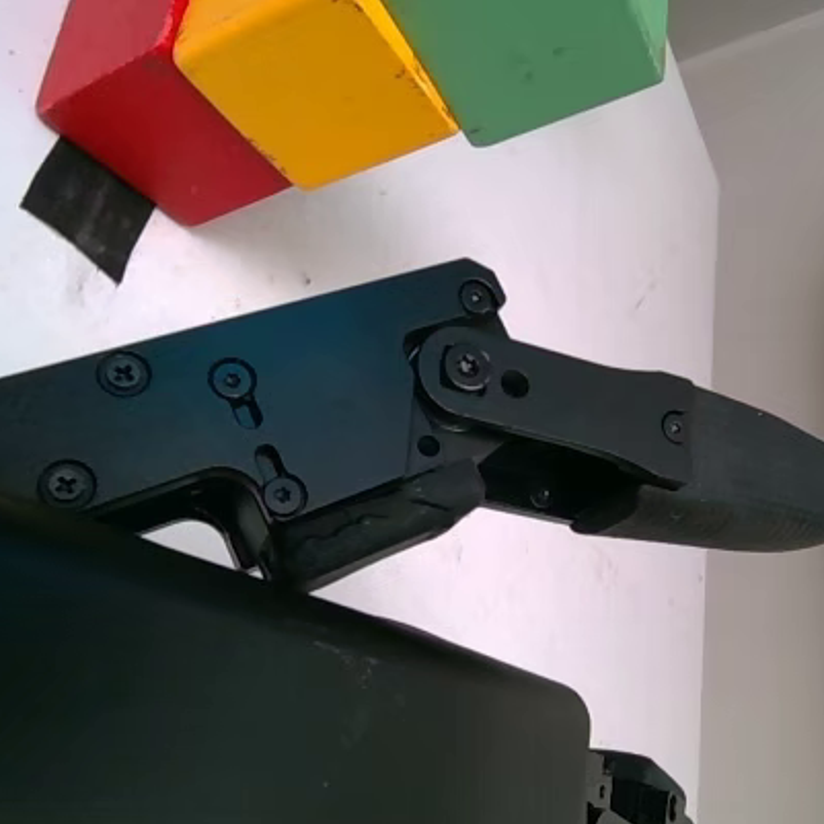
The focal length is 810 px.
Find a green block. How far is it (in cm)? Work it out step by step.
Location: (533, 52)
Edges: (430, 72), (662, 72)
Span in pixels = 662 − 430 = 232 px
Physical span ≈ 5.4 cm
Depth = focal length × physical span ÷ span in pixels = 810 × 5.4 ÷ 232 = 18.9 cm
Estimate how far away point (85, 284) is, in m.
0.208
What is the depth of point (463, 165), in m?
0.387
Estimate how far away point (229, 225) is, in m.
0.253
